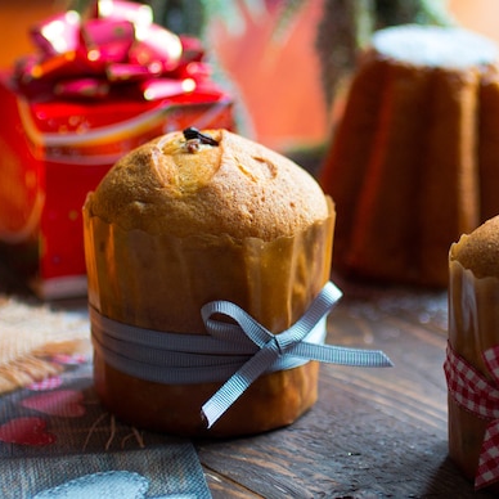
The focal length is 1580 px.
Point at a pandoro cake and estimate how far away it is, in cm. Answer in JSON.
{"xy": [423, 151], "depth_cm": 64.2}
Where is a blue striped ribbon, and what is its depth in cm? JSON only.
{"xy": [225, 349], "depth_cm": 48.9}
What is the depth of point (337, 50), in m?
0.734
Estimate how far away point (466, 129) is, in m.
0.630
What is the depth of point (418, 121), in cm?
63.7
